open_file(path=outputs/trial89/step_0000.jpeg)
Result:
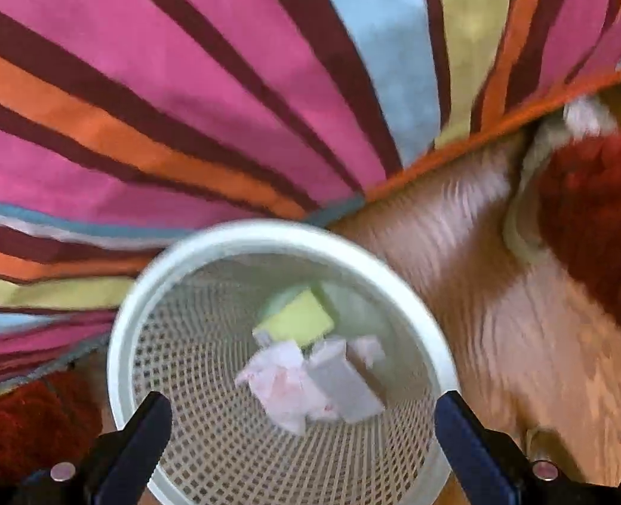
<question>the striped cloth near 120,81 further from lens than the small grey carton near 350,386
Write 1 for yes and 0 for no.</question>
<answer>0</answer>
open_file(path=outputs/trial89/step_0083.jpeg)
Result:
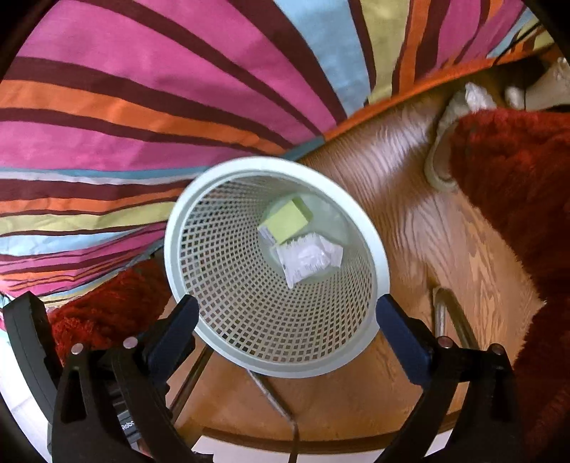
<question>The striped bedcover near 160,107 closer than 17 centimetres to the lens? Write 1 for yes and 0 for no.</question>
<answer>1</answer>
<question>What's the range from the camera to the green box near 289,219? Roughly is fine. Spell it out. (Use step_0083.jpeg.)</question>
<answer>Thirty-six centimetres.</answer>
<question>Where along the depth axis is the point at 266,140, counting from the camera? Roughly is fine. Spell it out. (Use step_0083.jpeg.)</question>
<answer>Twenty centimetres.</answer>
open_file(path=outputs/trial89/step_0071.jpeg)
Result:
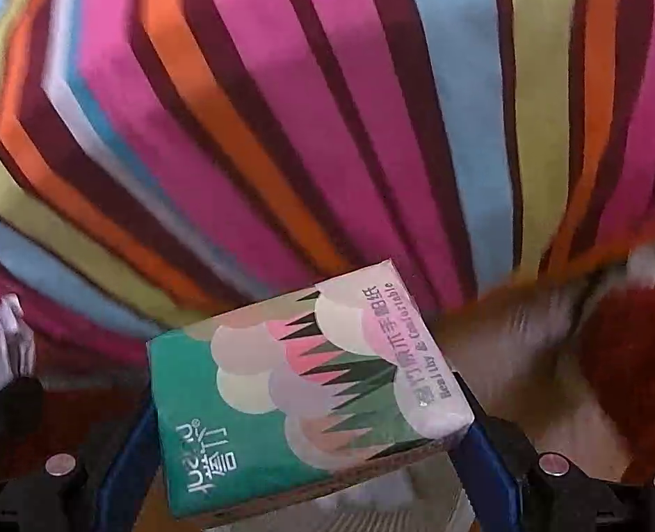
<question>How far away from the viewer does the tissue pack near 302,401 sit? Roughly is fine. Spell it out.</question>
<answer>Nine centimetres.</answer>
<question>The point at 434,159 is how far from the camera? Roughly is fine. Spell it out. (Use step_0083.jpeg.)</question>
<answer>Twenty-nine centimetres.</answer>
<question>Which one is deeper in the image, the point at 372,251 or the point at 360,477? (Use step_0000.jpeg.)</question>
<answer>The point at 372,251.</answer>
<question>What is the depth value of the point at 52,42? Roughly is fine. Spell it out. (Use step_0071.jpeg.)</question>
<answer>Fifteen centimetres.</answer>
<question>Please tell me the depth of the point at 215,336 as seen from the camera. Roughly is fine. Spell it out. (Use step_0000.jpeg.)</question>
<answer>Thirty-five centimetres.</answer>
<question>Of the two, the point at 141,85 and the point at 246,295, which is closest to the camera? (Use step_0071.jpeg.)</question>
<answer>The point at 141,85.</answer>
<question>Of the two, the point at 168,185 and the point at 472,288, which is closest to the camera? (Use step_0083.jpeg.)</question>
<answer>The point at 168,185.</answer>
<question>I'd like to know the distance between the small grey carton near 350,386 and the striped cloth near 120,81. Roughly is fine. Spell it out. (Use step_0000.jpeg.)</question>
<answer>Thirty-four centimetres.</answer>
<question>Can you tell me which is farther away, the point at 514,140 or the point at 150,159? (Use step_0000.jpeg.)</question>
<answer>The point at 514,140.</answer>
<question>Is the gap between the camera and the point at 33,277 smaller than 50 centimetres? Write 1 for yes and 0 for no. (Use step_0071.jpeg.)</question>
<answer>1</answer>
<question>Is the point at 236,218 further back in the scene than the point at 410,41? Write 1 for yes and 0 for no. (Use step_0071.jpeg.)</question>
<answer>1</answer>
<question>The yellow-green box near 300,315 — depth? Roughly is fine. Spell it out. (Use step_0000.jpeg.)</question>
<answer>Thirty-eight centimetres.</answer>
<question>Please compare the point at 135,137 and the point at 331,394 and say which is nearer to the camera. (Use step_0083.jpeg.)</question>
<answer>The point at 135,137.</answer>
